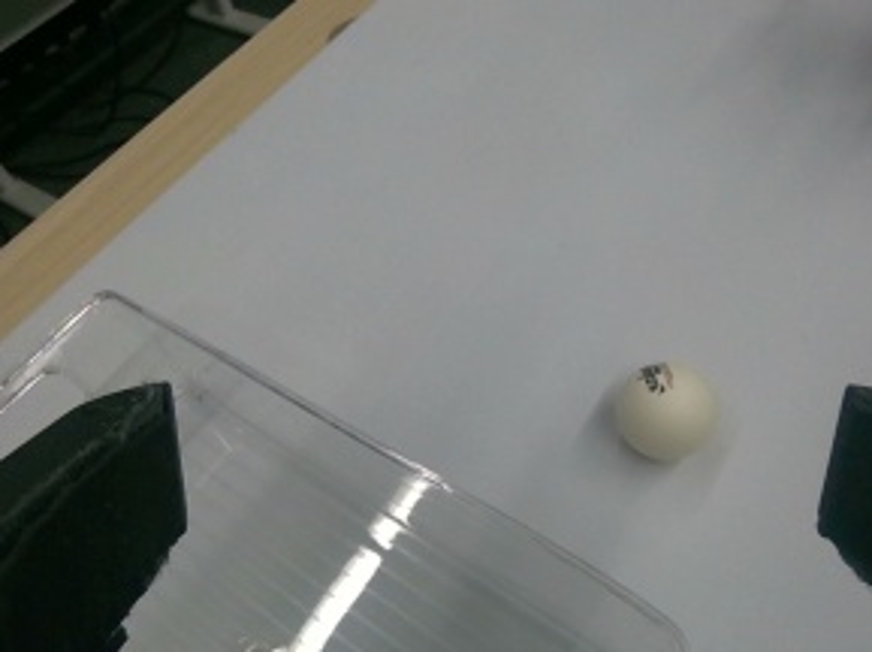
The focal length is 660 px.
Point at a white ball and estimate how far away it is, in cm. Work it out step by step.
Pixel: (668, 409)
Opposite edges: (632, 378), (699, 444)
Size in pixels = sqrt((699 - 632)^2 + (444 - 378)^2) = 94 px
Actual size ≈ 3.6 cm
Distance = focal length * actual size / size in pixels = 660 * 3.6 / 94 = 25.3 cm
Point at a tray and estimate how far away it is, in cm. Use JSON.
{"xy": [357, 599], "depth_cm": 27.3}
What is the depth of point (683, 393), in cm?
26.0
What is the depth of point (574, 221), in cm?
36.7
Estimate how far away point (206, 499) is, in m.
0.31
